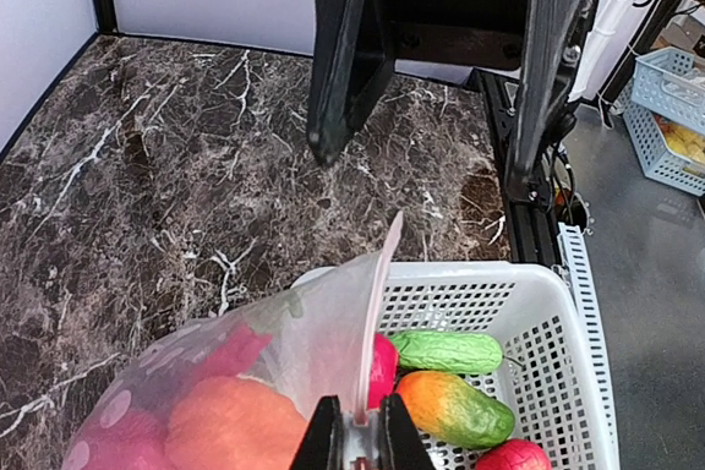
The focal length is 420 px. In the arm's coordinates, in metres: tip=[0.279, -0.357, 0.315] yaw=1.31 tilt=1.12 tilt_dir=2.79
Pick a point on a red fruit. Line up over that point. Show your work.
Red fruit: pixel (518, 459)
Going straight down, the gripper lands at: (362, 411)
Offset right in the picture ≈ 0.178 m
Offset up in the picture ≈ -0.012 m
Picture right, in the arm's axes = (cos(yaw), sin(yaw)) = (cos(1.31), sin(1.31)) = (0.258, 0.966)
Picture up, in the arm's axes = (-sin(yaw), cos(yaw)) = (-0.966, 0.258)
Move = offset right × picture right + offset up × picture up = 0.178 × (0.258, 0.966) + (-0.012) × (-0.966, 0.258) = (0.058, 0.169) m
Target = tip + move = (0.279, -0.357) + (0.058, 0.169) = (0.337, -0.188) m
Length of the move = √(0.058² + 0.169²) = 0.179 m
Lined up to begin with (within 0.02 m)? 0.179 ≥ 0.02, so no
